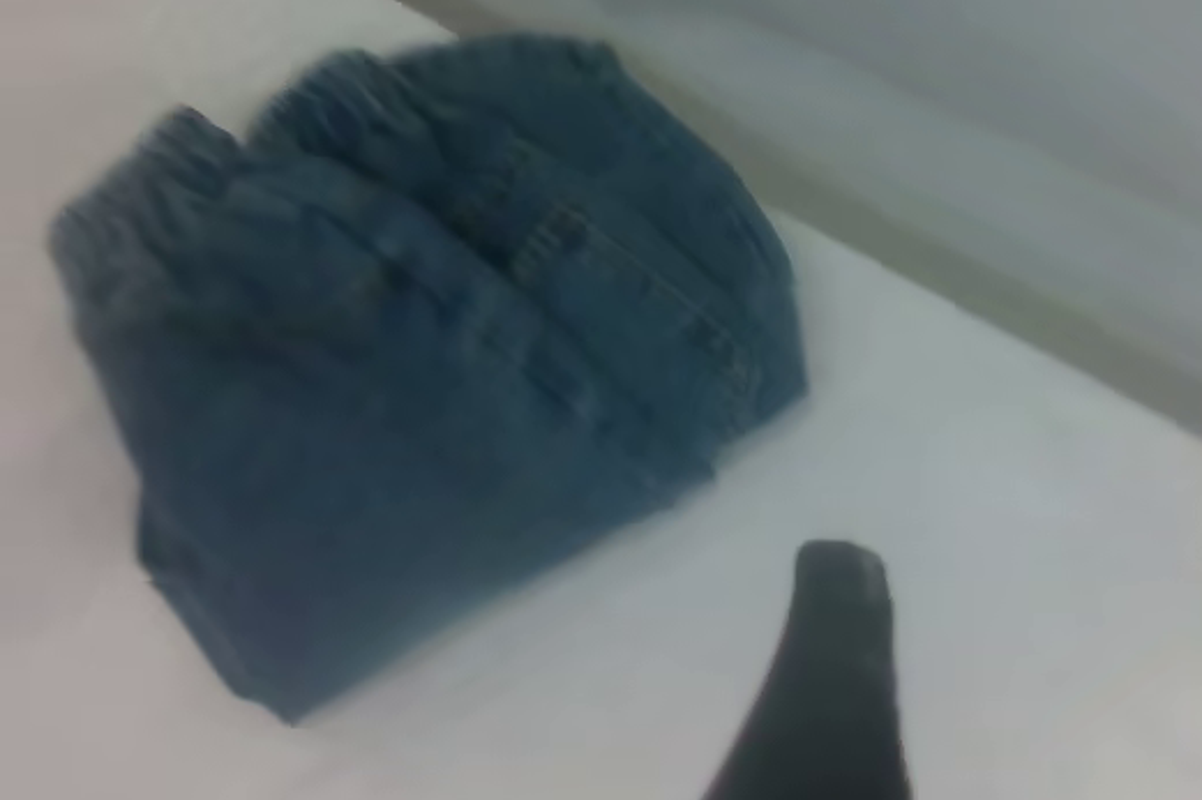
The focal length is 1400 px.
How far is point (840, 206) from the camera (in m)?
0.67
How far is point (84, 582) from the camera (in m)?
0.61
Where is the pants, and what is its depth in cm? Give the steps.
Location: (434, 363)
Opposite edges: (139, 471), (704, 148)
Size in pixels = √((704 - 139)² + (471 - 148)²) = 651 px
Actual size ≈ 28.7 cm
Distance = focal length · actual size / size in pixels = 1400 · 28.7 / 651 = 61.7 cm
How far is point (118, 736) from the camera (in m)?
0.58
